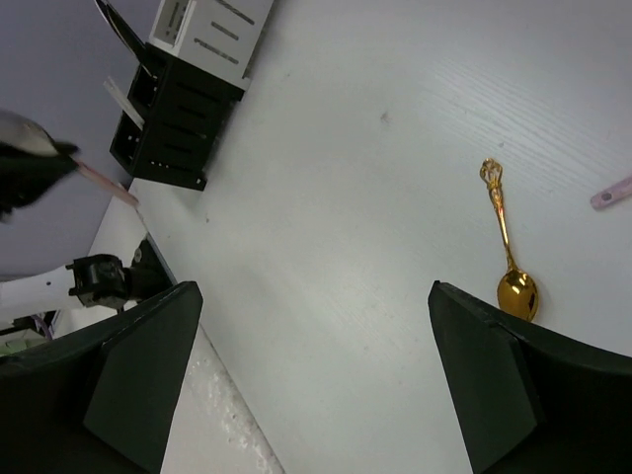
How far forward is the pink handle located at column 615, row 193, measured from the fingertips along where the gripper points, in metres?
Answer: The gripper's remaining advance to be level with the pink handle located at column 615, row 193 is 0.155 metres.
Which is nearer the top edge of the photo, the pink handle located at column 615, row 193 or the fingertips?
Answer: The pink handle located at column 615, row 193 is nearer the top of the photo than the fingertips.
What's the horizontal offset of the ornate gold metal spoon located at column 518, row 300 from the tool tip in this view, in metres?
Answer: Lining my fingers up with the ornate gold metal spoon located at column 518, row 300 takes a sideways move of 0.181 metres right.
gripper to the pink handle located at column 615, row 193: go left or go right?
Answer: The side of the gripper that the pink handle located at column 615, row 193 is on is the right.
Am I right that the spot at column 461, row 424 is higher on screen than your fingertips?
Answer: No.
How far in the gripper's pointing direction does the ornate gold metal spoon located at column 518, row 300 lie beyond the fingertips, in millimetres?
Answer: The gripper's remaining advance to be level with the ornate gold metal spoon located at column 518, row 300 is 100 millimetres.
